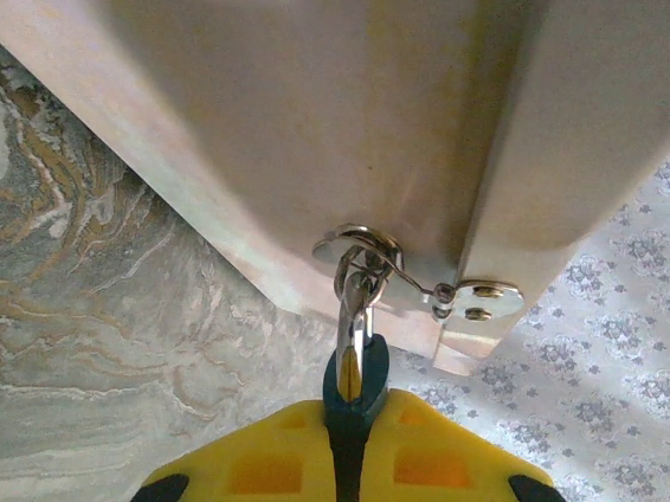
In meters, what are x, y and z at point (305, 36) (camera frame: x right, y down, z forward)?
(-0.003, -0.024, 0.051)

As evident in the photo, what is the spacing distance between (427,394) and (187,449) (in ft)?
1.756

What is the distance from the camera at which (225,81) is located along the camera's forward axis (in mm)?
64

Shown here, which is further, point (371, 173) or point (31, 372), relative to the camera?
point (31, 372)

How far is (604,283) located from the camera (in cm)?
63.3

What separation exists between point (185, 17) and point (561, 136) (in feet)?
0.148

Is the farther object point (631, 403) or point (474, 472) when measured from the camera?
point (631, 403)

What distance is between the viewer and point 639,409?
600 millimetres

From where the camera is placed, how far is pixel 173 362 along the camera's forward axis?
155 mm

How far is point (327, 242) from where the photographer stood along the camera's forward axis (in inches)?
3.95

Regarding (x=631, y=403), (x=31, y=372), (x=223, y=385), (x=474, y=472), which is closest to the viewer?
(x=474, y=472)

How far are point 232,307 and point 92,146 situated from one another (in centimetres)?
9.5

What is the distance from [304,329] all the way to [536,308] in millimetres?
481

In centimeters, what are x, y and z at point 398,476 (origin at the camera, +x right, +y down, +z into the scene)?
(1.0, 3.5, 7.1)

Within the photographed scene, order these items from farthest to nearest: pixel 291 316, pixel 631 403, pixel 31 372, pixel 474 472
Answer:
pixel 631 403 → pixel 291 316 → pixel 31 372 → pixel 474 472

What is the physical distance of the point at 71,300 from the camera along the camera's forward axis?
0.106 meters

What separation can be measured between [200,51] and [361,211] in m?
0.038

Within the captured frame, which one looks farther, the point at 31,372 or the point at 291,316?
the point at 291,316

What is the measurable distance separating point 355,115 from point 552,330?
2.185 feet

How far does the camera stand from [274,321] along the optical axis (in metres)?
0.228

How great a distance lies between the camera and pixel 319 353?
1.082 feet

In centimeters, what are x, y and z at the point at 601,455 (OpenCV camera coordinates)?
(35.3, 27.0, 60.3)

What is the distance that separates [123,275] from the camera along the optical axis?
12.0 cm
